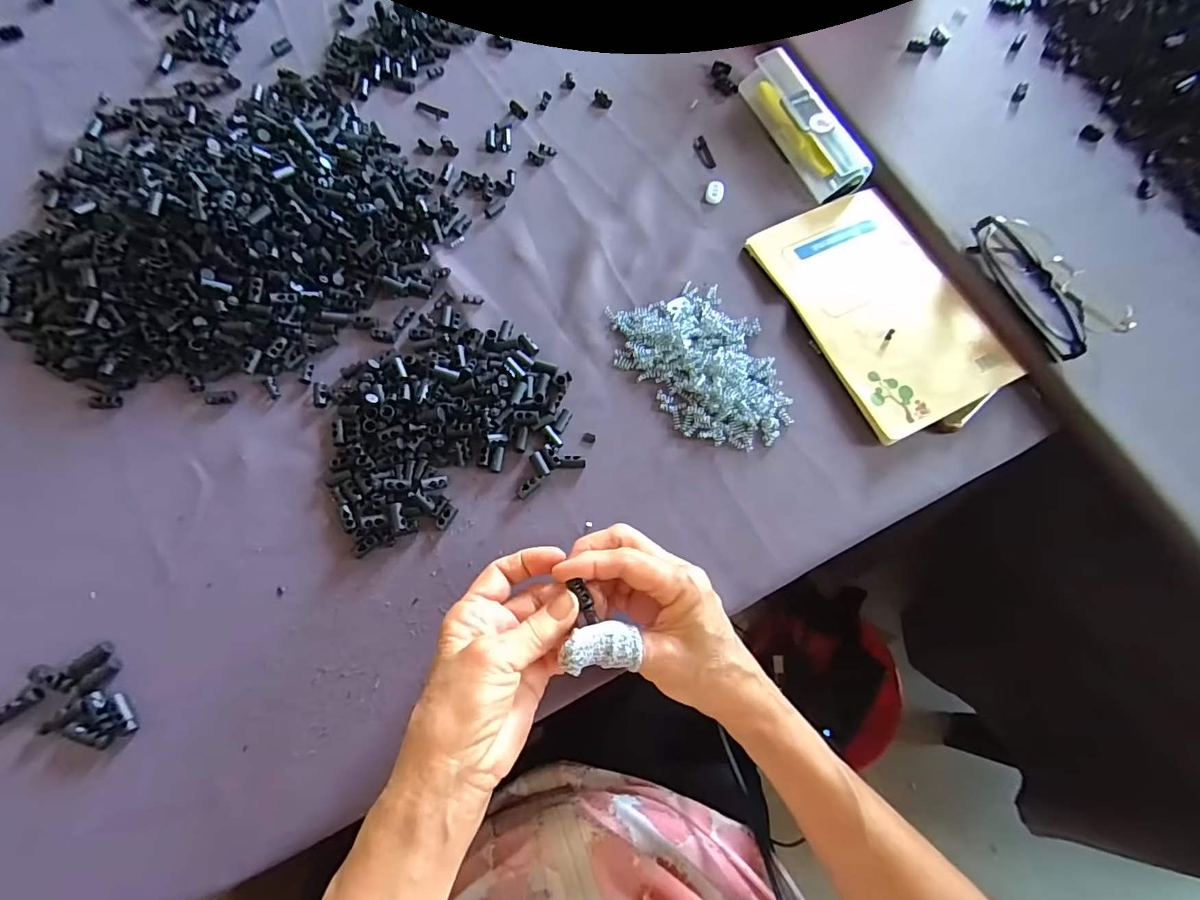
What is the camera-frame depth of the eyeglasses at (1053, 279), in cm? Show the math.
Opposite edges: (982, 218), (1122, 334)
Physical size across the line of sight ≈ 14.6 cm
Apparent size = sqrt((1122 - 982)^2 + (334 - 218)^2) = 182 px
Focal length ≈ 510 px
Distance from the camera = focal length * physical size / apparent size = 510 * 14.6 / 182 = 40.9 cm
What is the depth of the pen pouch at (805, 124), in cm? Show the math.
Opposite edges: (754, 58), (854, 191)
Physical size across the line of sight ≈ 15.2 cm
Apparent size = sqrt((854 - 754)^2 + (191 - 58)^2) = 166 px
Distance from the camera = focal length * physical size / apparent size = 510 * 15.2 / 166 = 46.7 cm
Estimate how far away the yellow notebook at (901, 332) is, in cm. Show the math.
Opposite edges: (806, 211), (964, 423)
Physical size across the line of sight ≈ 21.6 cm
Apparent size = sqrt((964 - 806)^2 + (423 - 211)^2) = 264 px
Distance from the camera = focal length * physical size / apparent size = 510 * 21.6 / 264 = 41.7 cm
